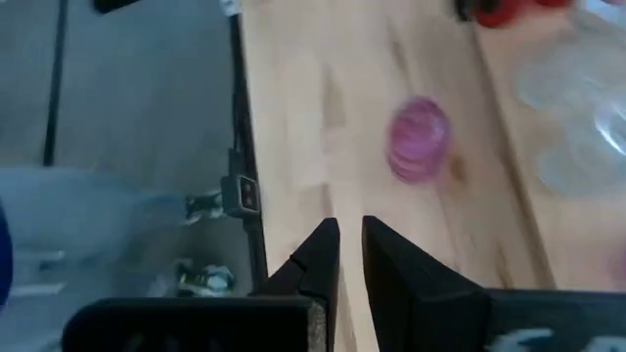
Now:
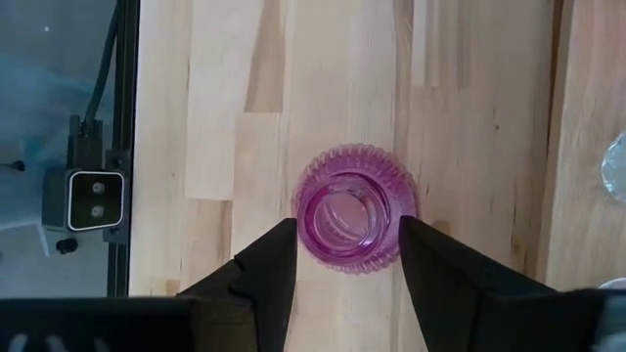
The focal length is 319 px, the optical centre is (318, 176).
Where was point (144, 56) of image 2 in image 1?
[255, 116]
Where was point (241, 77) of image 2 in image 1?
[317, 113]
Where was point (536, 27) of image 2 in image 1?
[470, 52]
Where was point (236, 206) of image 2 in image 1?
[331, 185]
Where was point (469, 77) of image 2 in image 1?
[444, 82]
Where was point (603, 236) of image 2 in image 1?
[533, 124]
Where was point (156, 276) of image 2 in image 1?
[285, 244]
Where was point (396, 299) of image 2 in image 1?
[445, 208]
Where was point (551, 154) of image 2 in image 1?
[495, 97]
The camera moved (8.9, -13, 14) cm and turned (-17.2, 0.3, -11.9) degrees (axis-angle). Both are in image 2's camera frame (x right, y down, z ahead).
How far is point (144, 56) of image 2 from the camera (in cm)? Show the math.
Match in image 1: (255, 116)
Lens distortion: small
Corrected for the turn = (255, 116) rotated by (17.2, -0.3, 11.9) degrees = (272, -6)
Shift in x = 272 - 144 = 128 px
Pixels from centre = 272 - 318 = -46 px
Depth = (focal length × move right - pixels from centre × move ahead) / shift = (319 × 8.9 - (-46) × 14) / 128 = (2839.1 - (-644)) / 128 = 3483.1 / 128 = 27.2 cm
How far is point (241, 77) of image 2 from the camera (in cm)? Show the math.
Match in image 1: (317, 113)
Lens distortion: small
Corrected for the turn = (317, 113) rotated by (17.2, -0.3, 11.9) degrees = (340, 6)
Shift in x = 340 - 241 = 99 px
Pixels from centre = 340 - 318 = 22 px
Depth = (focal length × move right - pixels from centre × move ahead) / shift = (319 × 8.9 - 22 × 14) / 99 = (2839.1 - 308) / 99 = 2531.1 / 99 = 25.6 cm
